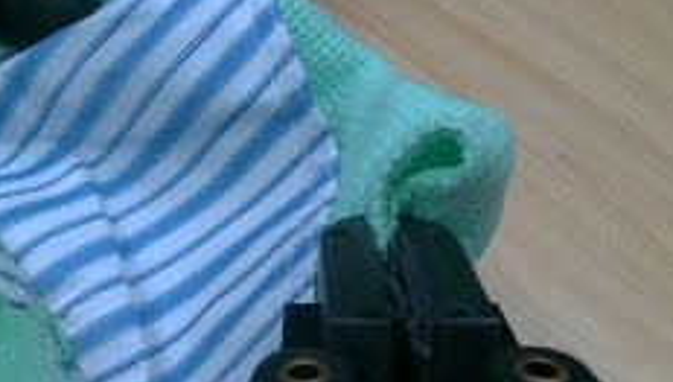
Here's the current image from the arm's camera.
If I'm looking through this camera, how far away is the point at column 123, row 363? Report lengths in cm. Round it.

11 cm.

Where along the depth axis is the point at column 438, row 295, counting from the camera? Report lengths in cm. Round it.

8 cm.

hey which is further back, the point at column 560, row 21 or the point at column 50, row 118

The point at column 560, row 21.

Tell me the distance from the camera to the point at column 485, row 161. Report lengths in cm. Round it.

11 cm.

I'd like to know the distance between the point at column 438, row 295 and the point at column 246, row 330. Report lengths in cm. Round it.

5 cm.

